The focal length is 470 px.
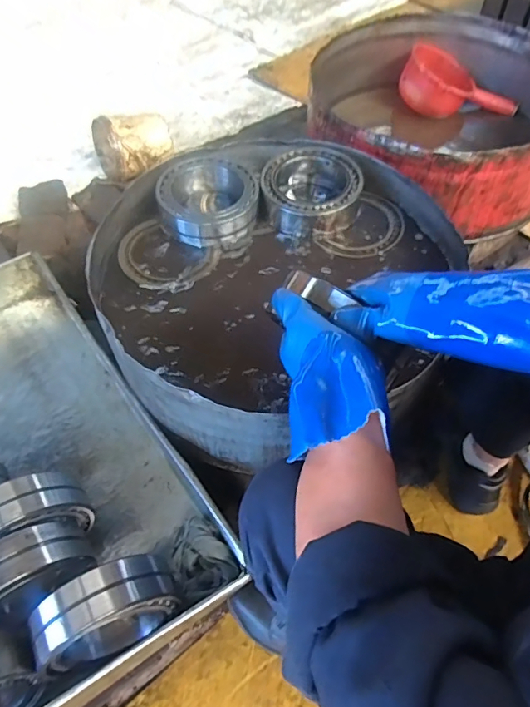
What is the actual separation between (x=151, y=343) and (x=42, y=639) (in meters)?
0.38

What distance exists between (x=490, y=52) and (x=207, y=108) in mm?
894

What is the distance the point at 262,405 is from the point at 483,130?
101.4 cm

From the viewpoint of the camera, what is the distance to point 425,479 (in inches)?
33.85

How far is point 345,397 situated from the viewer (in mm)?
391

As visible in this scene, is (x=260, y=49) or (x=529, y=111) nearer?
(x=529, y=111)

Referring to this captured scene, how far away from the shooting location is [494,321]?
0.38m

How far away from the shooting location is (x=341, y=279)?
2.494 feet

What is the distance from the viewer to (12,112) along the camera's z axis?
1567 mm

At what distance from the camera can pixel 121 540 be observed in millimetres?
706

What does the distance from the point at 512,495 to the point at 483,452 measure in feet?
0.59

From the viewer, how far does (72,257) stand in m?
1.16

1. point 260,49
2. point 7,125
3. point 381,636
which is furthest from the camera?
point 260,49

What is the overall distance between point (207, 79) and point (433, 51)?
2.828 ft

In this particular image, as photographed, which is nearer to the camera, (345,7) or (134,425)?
(134,425)

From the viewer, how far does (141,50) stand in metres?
1.80

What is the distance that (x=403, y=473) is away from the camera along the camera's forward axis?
849 millimetres

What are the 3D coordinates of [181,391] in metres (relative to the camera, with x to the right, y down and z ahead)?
(-0.102, 0.047, 0.576)

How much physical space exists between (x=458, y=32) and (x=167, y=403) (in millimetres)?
1064

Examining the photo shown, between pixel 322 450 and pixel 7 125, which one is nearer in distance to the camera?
pixel 322 450

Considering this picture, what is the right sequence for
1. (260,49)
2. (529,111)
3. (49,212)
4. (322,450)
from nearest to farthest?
(322,450) → (529,111) → (49,212) → (260,49)

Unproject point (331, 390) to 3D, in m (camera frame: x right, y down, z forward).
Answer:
(0.056, 0.032, 0.397)

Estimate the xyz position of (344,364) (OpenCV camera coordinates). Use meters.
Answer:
(0.069, 0.011, 0.409)
